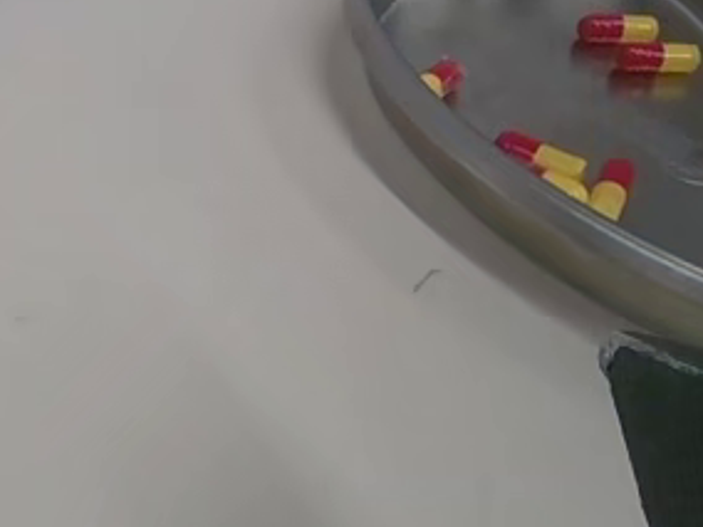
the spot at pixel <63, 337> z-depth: 18.4 cm.
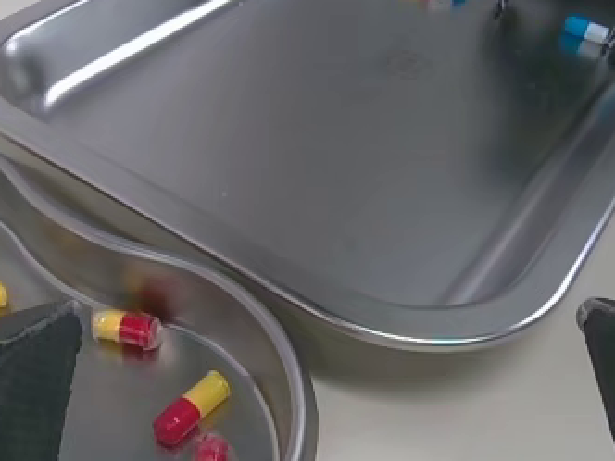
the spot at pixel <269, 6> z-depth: 33.5 cm.
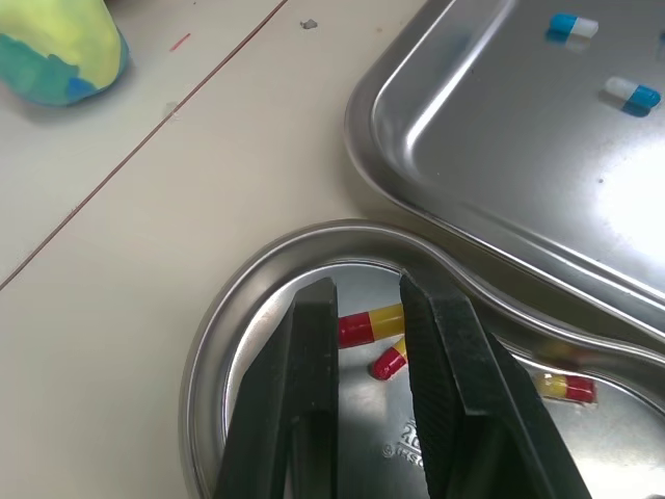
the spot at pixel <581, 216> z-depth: 15.9 cm.
